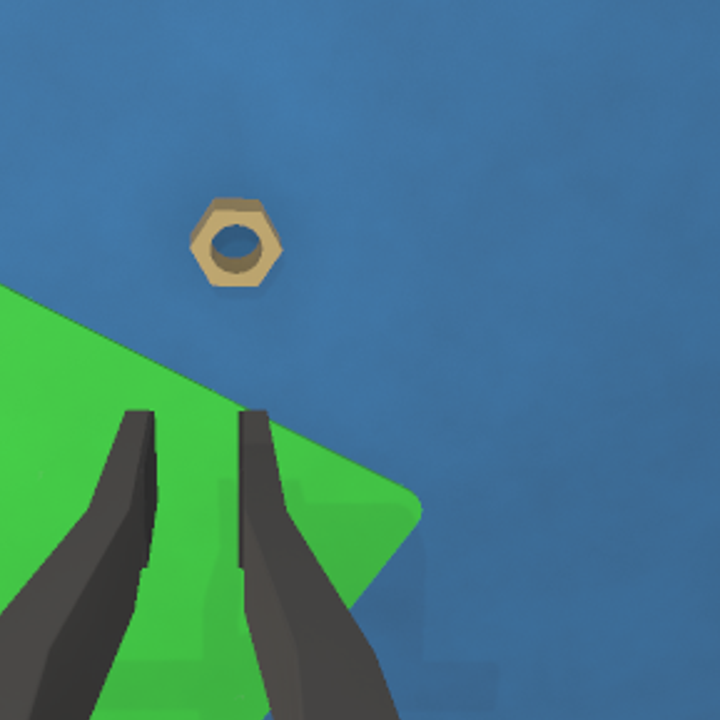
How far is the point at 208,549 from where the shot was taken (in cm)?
32.9

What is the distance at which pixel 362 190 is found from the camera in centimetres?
27.2

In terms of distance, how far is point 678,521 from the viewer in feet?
1.17

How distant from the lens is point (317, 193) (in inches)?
10.61

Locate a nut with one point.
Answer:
(242,265)

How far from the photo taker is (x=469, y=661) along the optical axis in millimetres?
377
